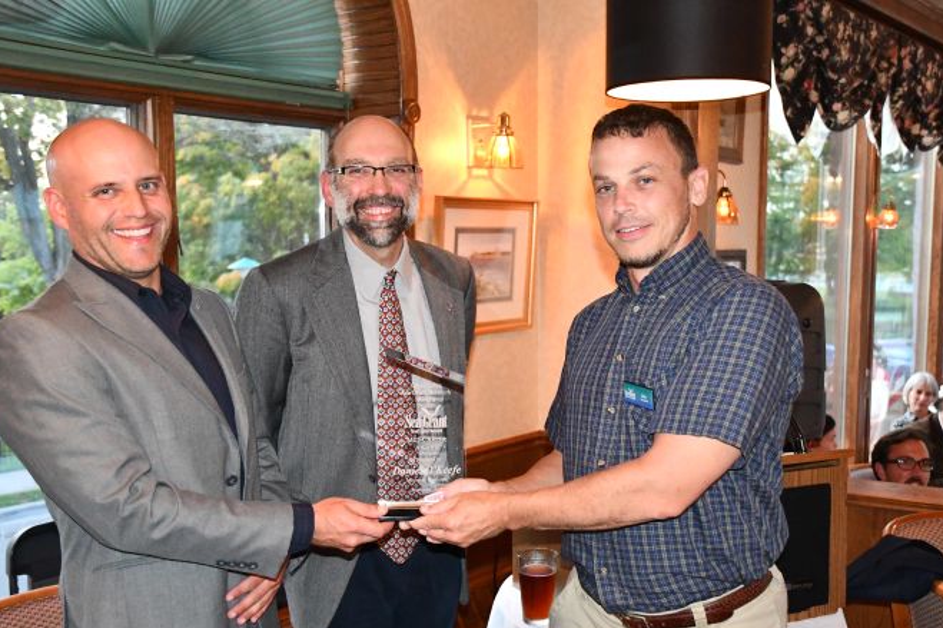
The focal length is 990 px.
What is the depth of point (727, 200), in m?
4.887
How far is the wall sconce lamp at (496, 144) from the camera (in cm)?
406.2
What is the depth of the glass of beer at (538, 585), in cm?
251.5
